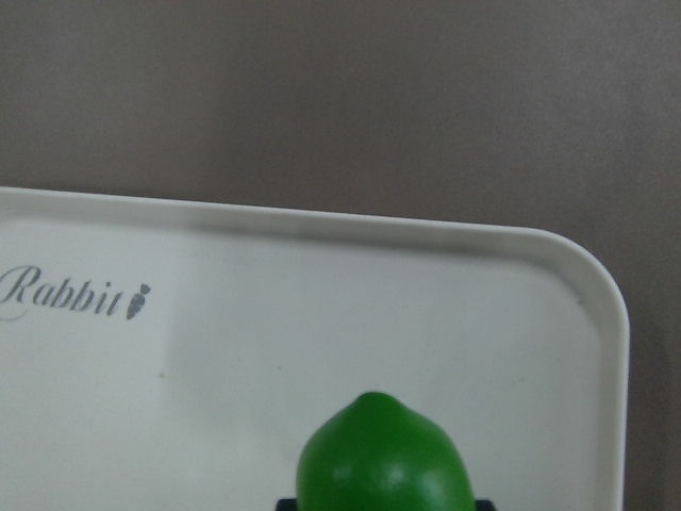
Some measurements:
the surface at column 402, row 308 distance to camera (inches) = 7.7
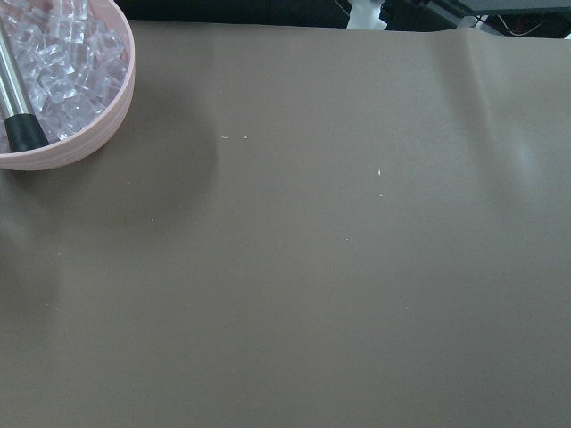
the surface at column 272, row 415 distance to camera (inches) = 14.9
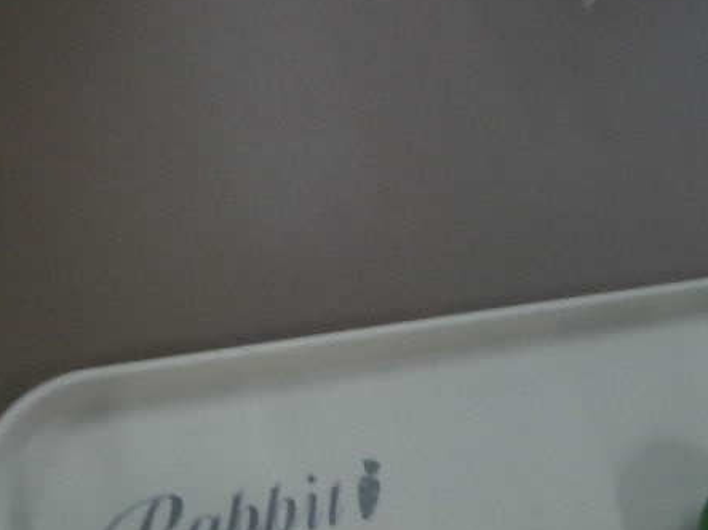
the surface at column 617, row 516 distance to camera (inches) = 9.9
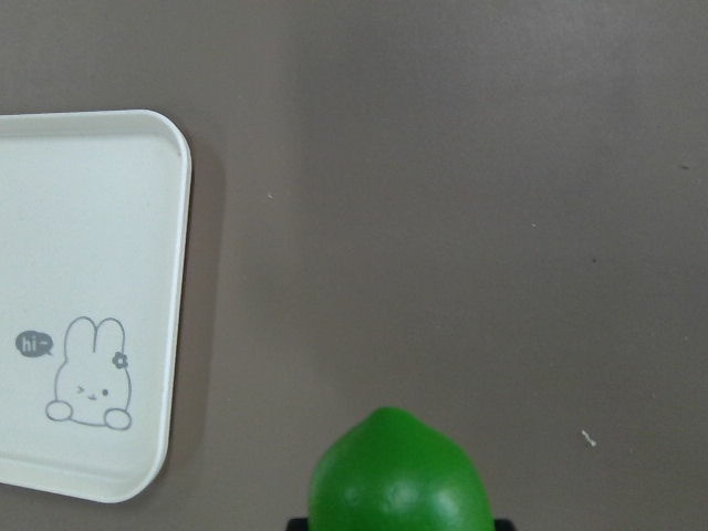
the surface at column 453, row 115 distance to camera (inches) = 10.5
